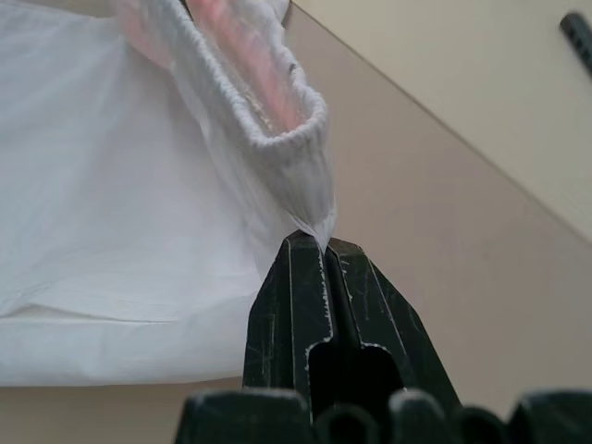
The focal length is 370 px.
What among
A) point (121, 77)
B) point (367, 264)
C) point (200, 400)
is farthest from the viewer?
point (121, 77)

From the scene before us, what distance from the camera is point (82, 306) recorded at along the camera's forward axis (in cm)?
18.3

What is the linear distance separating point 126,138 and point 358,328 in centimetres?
23.8

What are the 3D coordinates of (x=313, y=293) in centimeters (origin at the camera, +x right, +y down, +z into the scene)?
(0.4, 1.3, 6.5)

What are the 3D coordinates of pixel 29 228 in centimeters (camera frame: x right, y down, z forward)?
(-15.0, 0.5, 20.8)

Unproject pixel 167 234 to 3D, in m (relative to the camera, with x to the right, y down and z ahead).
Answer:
(-0.074, 0.009, 0.219)

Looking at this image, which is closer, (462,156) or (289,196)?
(289,196)

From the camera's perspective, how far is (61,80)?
261mm

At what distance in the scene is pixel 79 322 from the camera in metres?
0.177

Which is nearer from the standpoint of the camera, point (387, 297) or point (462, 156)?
point (387, 297)

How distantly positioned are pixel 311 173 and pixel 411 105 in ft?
0.886

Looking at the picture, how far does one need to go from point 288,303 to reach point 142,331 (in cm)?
13.2

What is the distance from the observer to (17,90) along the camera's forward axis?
25.2cm

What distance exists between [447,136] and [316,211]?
25.9cm

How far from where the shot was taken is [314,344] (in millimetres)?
57

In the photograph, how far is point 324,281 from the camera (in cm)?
6.8

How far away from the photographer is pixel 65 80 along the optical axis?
0.859ft

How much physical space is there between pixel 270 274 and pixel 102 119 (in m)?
0.235

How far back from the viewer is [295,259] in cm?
7.2

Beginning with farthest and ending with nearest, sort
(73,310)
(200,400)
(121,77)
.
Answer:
1. (121,77)
2. (73,310)
3. (200,400)

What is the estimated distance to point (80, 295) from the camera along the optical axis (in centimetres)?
18.6

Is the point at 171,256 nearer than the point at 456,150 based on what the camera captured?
Yes

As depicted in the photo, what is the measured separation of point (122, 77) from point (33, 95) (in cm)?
6.0
